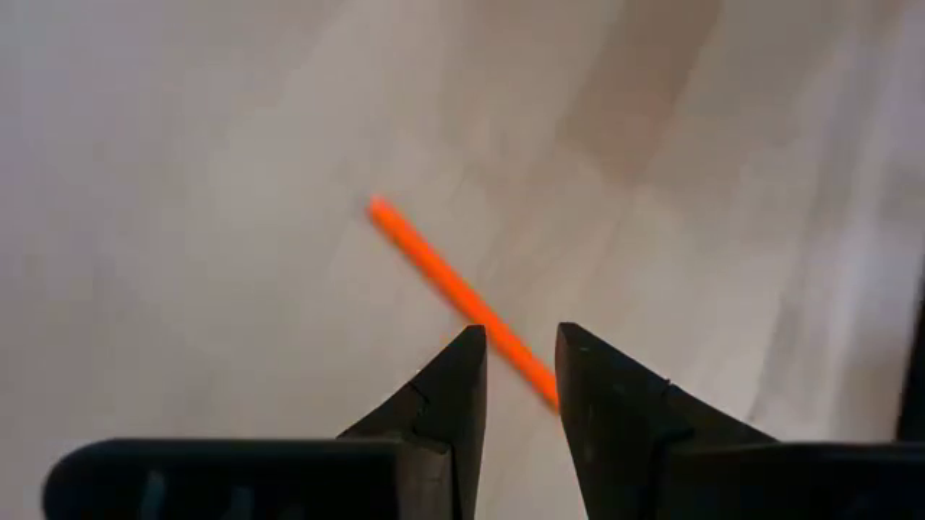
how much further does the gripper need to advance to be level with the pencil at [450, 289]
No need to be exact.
Around 6cm
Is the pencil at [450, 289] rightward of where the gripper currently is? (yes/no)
No
